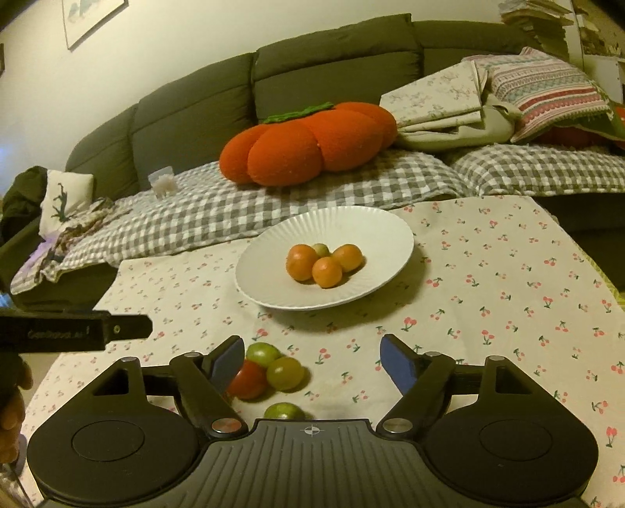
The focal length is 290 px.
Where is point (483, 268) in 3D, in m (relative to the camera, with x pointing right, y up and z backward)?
(0.193, 0.002, -0.293)

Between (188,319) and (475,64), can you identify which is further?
(475,64)

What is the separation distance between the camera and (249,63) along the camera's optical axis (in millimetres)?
882

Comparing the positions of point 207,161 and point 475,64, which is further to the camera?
point 207,161

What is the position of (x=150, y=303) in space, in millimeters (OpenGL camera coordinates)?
(-259, -52, -407)

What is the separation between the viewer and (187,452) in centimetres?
4.5

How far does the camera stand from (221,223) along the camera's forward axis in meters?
0.49

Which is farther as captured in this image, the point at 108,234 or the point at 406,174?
the point at 108,234

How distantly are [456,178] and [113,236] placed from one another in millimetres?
735

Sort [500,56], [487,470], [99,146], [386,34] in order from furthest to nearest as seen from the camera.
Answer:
[99,146] → [386,34] → [500,56] → [487,470]

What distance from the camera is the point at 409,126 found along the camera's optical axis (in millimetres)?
563

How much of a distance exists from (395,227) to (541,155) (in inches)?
15.16

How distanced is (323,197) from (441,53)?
760mm

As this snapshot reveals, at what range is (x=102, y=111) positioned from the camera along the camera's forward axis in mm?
1040

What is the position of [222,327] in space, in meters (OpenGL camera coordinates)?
(-0.104, -0.065, -0.316)

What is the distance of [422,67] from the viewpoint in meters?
0.73

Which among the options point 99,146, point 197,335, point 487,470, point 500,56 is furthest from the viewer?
point 99,146

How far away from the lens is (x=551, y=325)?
0.20 metres

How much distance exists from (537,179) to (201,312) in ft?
1.90

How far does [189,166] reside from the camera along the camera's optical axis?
0.96 m

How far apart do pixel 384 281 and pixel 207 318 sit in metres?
0.22

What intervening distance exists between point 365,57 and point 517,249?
2.618ft

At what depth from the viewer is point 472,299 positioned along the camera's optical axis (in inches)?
10.38
